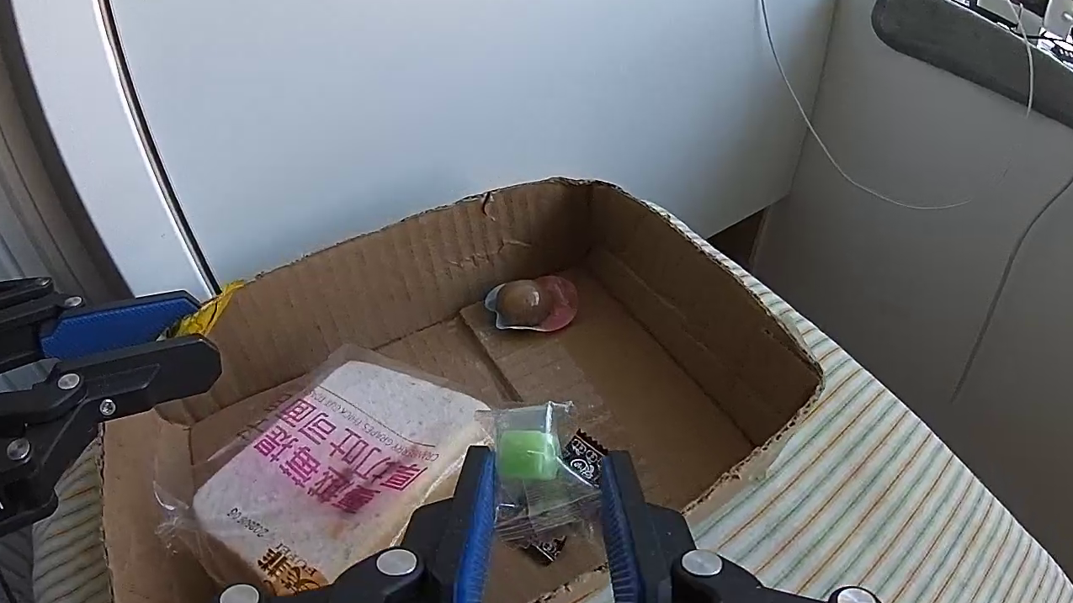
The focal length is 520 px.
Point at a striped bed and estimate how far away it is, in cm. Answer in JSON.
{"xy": [918, 518], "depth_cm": 18.4}
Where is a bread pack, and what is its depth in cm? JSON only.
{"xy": [339, 466], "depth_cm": 15.7}
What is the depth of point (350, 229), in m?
0.275
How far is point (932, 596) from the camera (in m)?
0.158
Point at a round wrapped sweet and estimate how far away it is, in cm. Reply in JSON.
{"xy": [531, 304], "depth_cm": 25.1}
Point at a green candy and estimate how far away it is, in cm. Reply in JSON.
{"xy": [528, 454], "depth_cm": 11.1}
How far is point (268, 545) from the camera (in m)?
0.136
